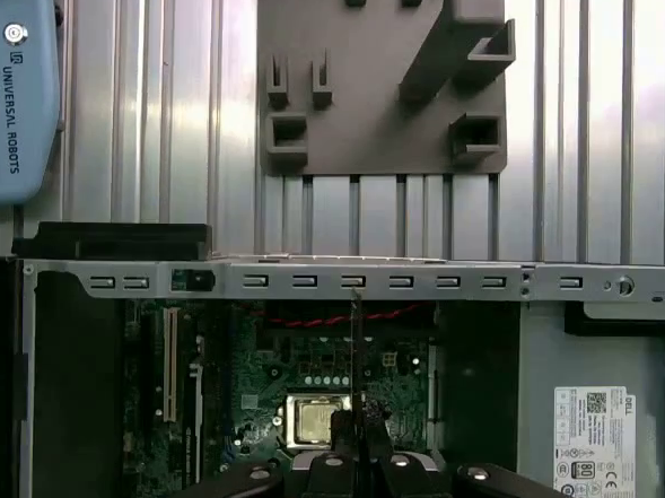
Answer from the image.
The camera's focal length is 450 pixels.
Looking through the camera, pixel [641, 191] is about 38.7 cm away.
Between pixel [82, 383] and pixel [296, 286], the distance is 16.3 cm.
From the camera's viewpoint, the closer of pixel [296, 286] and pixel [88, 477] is pixel [296, 286].
